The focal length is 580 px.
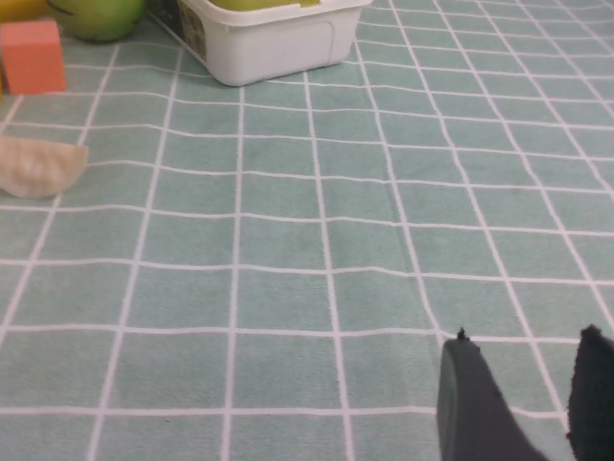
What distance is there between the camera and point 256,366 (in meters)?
0.247

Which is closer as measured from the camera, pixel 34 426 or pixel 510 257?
pixel 34 426

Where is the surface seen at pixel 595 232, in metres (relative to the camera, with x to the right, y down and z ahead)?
(0.169, 0.001, 0.344)

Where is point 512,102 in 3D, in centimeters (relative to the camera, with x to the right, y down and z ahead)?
(15.8, -9.8, 45.1)

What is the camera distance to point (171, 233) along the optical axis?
0.302 meters

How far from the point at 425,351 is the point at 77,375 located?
150mm

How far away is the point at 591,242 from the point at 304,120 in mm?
195

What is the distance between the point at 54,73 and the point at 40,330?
0.205 m

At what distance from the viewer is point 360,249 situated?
311mm

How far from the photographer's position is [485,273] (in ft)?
1.012

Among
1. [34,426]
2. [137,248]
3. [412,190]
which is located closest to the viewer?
[34,426]

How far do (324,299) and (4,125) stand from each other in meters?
0.230

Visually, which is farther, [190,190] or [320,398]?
[190,190]

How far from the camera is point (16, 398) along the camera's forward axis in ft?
0.729

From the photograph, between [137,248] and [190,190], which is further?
[190,190]

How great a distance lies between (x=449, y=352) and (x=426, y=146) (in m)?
0.303

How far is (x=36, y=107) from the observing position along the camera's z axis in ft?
1.229

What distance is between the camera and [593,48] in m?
0.540

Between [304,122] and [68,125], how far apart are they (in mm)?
152

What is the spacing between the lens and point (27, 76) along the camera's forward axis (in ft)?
1.238

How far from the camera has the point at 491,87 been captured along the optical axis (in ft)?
1.523

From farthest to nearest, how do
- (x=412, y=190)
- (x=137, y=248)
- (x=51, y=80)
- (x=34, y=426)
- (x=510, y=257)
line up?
(x=51, y=80) > (x=412, y=190) > (x=510, y=257) > (x=137, y=248) > (x=34, y=426)

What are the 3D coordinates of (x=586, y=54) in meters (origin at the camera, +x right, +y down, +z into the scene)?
(0.250, -0.158, 0.529)
